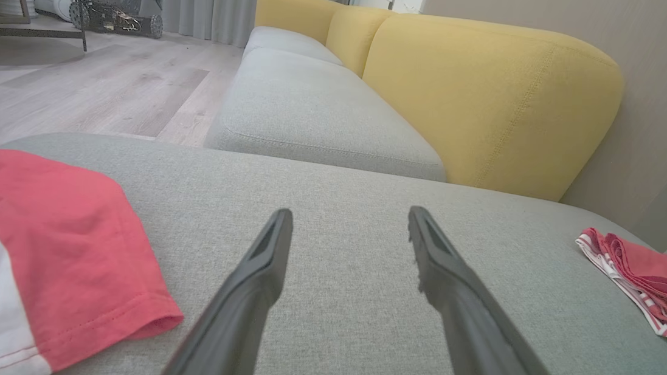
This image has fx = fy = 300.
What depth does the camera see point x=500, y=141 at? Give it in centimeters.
65.5
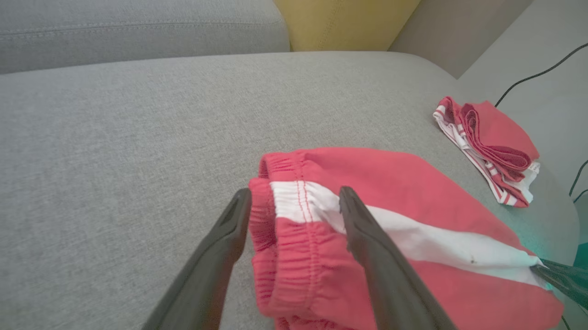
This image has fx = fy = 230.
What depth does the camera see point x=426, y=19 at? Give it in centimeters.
57.5
